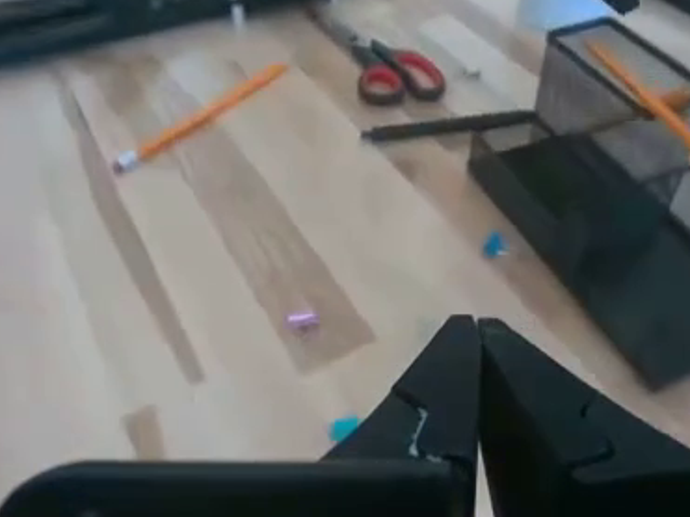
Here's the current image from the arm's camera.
the surface at column 672, row 257 to the surface at column 385, row 140 straight line - 22.3cm
depth of the surface at column 650, row 251 - 37.1cm
which farther the surface at column 430, row 278 or the surface at column 385, row 140 - the surface at column 385, row 140
the surface at column 225, row 36 distance from the surface at column 650, row 251 - 42.5cm
closer one (the surface at column 225, row 36, the surface at column 162, row 432) - the surface at column 162, row 432
the surface at column 672, row 257 distance from lens - 36.6cm
